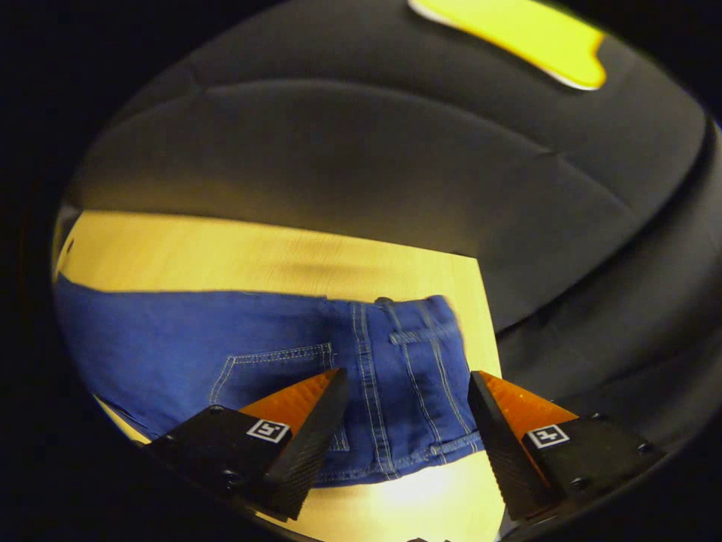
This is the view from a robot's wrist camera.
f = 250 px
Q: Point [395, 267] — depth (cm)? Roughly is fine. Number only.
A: 33
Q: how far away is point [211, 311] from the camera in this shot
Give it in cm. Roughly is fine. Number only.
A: 25
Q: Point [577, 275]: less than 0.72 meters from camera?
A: Yes
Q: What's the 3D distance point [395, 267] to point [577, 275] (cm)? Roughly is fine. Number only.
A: 34
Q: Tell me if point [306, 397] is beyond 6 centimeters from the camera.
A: Yes
